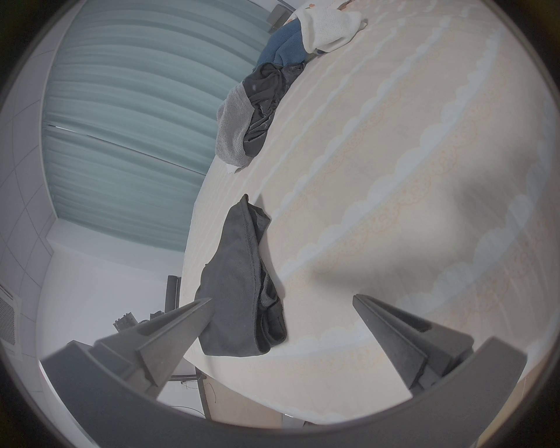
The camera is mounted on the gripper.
depth from camera for the surface at 270,294
Tell me briefly.
Answer:
The surface at 270,294 sits 151 millimetres from the camera.
Estimate the camera's range to the surface at 253,268. Answer in a sentence.
Answer:
The distance from the camera to the surface at 253,268 is 175 millimetres.
Tell me the distance between the surface at 253,268 and the surface at 389,108. Answer in a sentence.
Answer:
The segment joining the surface at 253,268 and the surface at 389,108 has a length of 217 millimetres.
Guess how far the surface at 281,255 is from the lens. Answer in a sentence.
Answer:
The surface at 281,255 has a depth from the camera of 171 millimetres.
Looking at this photo, what's the depth of the surface at 281,255? Answer in a sentence.
Answer:
The z-distance from the camera to the surface at 281,255 is 170 millimetres.
